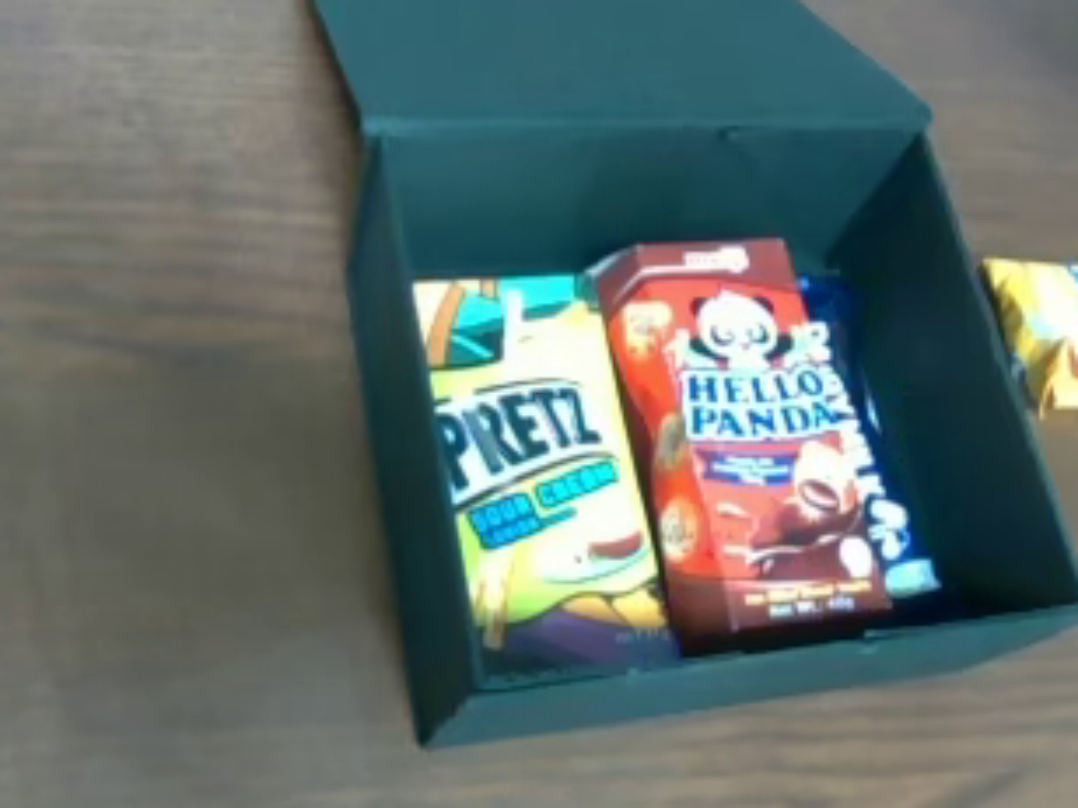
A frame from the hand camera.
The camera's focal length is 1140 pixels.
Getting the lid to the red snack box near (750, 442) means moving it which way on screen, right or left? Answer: right
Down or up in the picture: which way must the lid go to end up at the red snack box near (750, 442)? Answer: down
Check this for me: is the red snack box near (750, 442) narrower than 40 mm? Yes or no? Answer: no
